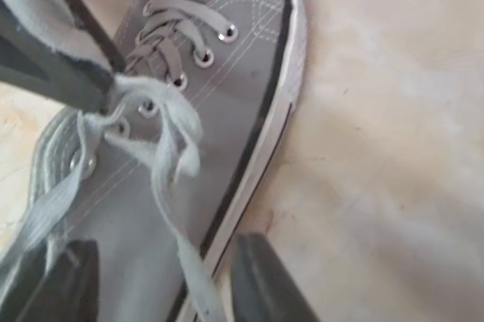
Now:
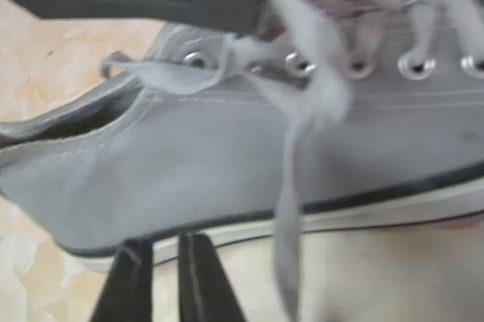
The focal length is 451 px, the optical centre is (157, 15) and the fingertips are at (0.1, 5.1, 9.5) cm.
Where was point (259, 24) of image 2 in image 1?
[106, 105]
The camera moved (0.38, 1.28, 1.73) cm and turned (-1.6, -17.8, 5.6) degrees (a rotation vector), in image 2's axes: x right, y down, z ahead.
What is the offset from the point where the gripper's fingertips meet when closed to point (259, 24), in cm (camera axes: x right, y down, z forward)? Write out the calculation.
Same point in image 1: (106, 105)
Lens distortion: small, but non-square pixels can throw off triangulation
Depth by eye ≈ 11.7 cm
Right of the camera = (x - centre x) * depth / focal length = (259 - 157) * 11.7 / 451 = 2.6 cm
Down from the camera = (y - centre y) * depth / focal length = (24 - 15) * 11.7 / 451 = 0.2 cm
Offset = (right, down, depth) - fingertips = (2.6, 0.2, 11.7) - (0.1, 5.1, 9.5) = (2.5, -4.9, 2.2) cm
If I closed now, would that point be between the fingertips? no
